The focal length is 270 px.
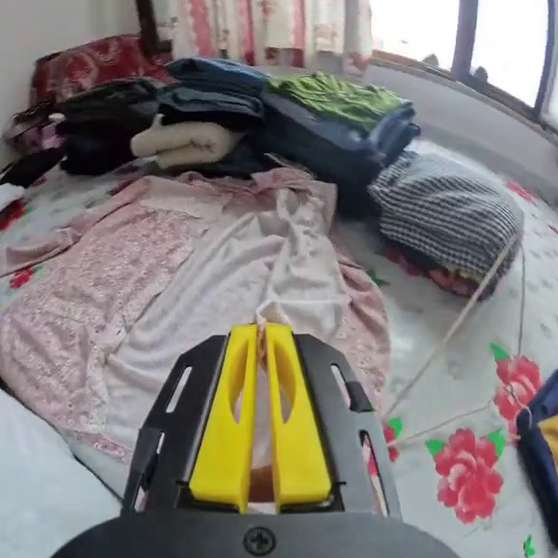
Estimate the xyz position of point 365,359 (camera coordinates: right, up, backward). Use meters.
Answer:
(0.131, -0.115, -0.380)

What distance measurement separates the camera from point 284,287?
1.490 feet

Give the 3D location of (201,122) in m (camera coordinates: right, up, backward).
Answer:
(-0.187, 0.419, -0.645)

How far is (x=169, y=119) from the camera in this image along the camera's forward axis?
658mm

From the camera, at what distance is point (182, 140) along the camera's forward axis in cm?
65.7

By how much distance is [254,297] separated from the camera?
1.505 ft

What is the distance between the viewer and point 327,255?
0.501 meters

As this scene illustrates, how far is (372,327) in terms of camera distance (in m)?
0.422

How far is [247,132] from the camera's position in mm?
695

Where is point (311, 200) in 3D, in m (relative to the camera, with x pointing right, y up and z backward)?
(0.072, 0.169, -0.582)

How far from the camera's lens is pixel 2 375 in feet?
0.946

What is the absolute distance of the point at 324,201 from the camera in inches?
23.26
